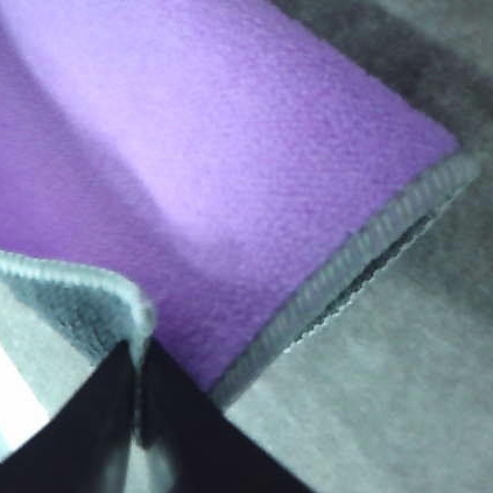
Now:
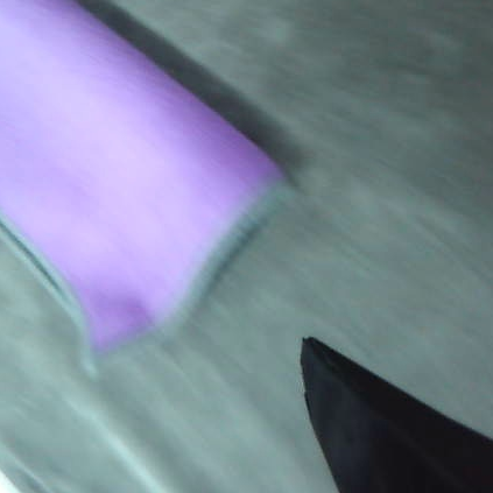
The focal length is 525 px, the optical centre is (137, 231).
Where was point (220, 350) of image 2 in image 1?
[350, 401]
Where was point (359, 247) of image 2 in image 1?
out of view
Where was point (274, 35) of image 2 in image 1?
out of view
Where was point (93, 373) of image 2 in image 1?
hidden
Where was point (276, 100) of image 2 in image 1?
[470, 8]
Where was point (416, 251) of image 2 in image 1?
out of view
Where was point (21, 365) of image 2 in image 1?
hidden
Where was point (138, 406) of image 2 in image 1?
hidden
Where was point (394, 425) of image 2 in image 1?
on the gripper
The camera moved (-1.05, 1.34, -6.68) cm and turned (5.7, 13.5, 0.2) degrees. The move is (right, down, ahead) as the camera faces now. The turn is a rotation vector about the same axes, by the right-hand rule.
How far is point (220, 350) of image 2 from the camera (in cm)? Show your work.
Match in image 1: (350, 401)
Lens distortion: small
Without the rotation = (350, 401) rotated by (-5.7, -13.5, -0.2) degrees = (222, 447)
Shift in y = 447 - 350 = 97 px
Pixels from centre = 447 - 231 = 216 px
Depth = (focal length * move down - pixels from centre * move ahead) / shift = (525 * 1.34 - 216 * (-6.68)) / 97 = (703.5 - (-1442.88)) / 97 = 2146.38 / 97 = 22.1 cm
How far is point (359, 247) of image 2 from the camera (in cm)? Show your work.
Match in image 1: out of view, so can't triangulate
Depth by eye ≈ 18.1 cm
